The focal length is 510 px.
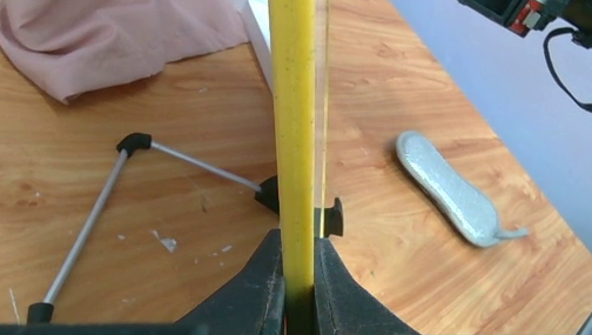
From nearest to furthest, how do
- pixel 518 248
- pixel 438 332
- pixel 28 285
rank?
pixel 28 285, pixel 438 332, pixel 518 248

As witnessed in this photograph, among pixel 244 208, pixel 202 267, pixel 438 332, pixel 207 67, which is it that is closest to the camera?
pixel 202 267

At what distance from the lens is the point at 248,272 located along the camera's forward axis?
10.8 cm

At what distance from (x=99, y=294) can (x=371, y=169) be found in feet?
1.005

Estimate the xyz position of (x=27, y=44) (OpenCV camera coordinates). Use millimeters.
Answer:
(-173, -79, 329)

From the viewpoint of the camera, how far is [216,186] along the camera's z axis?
0.368 metres

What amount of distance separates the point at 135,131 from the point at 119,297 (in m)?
0.128

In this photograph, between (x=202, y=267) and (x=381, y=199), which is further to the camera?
(x=381, y=199)

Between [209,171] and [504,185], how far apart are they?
46.2 centimetres

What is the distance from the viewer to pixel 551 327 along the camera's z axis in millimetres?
520

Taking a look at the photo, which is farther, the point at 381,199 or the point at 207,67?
the point at 381,199

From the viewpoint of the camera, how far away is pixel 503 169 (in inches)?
28.06

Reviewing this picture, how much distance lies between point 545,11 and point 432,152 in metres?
0.282

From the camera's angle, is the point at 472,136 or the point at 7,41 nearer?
the point at 7,41

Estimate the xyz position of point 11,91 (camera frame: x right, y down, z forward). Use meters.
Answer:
(-0.177, -0.047, 0.316)

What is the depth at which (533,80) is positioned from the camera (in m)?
0.802

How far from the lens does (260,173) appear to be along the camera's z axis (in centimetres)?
40.5

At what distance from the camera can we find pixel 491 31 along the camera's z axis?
838 mm

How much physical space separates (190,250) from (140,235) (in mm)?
33

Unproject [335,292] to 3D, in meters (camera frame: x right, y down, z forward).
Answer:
(0.008, 0.024, 0.096)

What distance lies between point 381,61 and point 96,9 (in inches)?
16.47

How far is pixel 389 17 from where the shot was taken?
2.725ft

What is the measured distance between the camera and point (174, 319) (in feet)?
0.935
